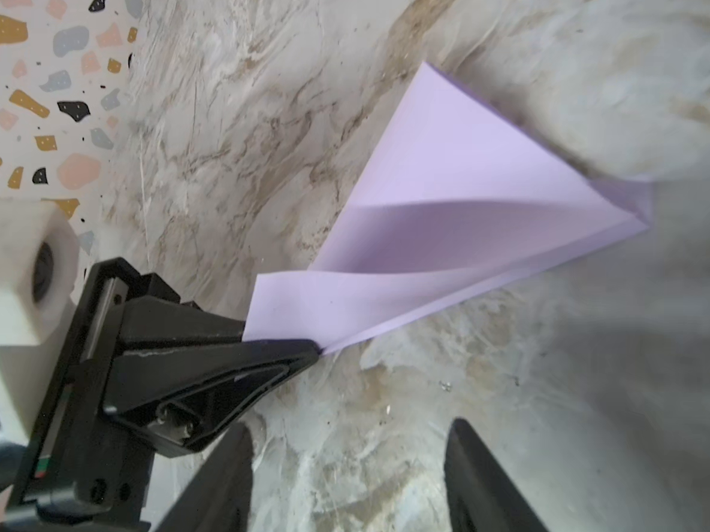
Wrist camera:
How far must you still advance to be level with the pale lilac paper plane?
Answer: 63 mm.
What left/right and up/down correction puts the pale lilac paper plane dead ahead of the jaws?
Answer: Right: 42 mm; up: 25 mm.
